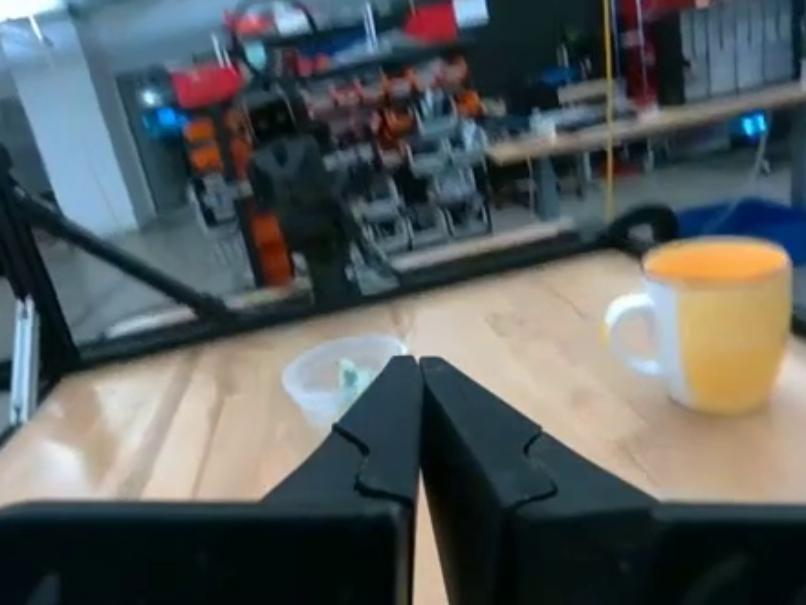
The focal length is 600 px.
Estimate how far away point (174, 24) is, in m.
4.49
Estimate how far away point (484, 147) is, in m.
2.39
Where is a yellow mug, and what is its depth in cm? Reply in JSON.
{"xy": [717, 296], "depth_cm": 36.3}
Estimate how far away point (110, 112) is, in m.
4.76
